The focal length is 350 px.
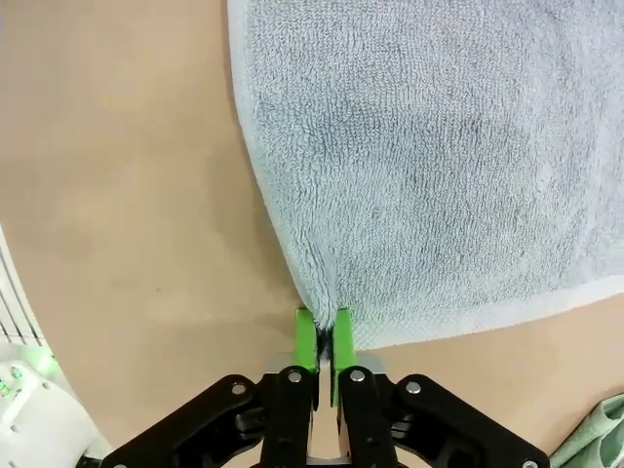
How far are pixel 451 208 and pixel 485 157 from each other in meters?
0.026

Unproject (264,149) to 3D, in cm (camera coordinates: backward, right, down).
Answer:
(-12.3, -1.7, -3.2)

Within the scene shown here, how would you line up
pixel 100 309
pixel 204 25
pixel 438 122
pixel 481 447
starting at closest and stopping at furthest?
1. pixel 481 447
2. pixel 204 25
3. pixel 438 122
4. pixel 100 309

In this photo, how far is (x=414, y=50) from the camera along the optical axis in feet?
0.364

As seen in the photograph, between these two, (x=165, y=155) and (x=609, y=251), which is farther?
(x=609, y=251)

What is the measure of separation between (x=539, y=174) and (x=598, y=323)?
0.140 metres

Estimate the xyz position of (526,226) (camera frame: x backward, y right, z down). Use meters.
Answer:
(-0.144, 0.100, -0.006)

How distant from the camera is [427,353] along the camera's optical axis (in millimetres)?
171

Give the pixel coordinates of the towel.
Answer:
[439,145]

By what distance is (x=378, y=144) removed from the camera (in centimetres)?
12.5

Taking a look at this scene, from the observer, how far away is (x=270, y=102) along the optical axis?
0.116 metres

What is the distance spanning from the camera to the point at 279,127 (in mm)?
120

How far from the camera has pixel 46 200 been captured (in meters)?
0.121

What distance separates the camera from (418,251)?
0.470 feet

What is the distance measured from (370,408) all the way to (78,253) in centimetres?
13.4

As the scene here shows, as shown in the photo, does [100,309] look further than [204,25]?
Yes

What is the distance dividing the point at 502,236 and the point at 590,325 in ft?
0.412

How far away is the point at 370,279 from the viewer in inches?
5.62
